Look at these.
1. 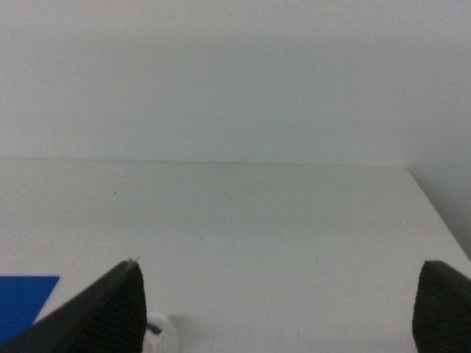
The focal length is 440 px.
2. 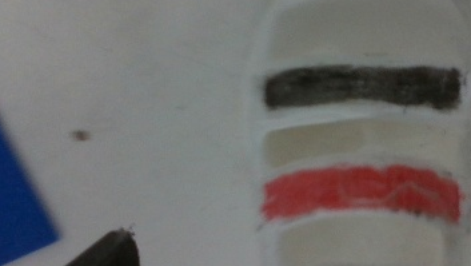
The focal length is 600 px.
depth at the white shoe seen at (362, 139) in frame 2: 13.7 centimetres
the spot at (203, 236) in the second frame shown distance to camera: 18.3 centimetres
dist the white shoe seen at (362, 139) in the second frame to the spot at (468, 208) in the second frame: 5.2 centimetres
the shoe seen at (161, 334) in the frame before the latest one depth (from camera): 34.1 centimetres
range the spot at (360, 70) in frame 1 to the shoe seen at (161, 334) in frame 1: 42.7 centimetres
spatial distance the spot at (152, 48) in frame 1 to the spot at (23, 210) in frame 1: 25.6 centimetres
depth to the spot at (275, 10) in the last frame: 15.6 centimetres
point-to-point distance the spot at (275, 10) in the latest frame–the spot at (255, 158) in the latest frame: 3.9 centimetres
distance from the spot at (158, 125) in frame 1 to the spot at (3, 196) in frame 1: 21.7 centimetres
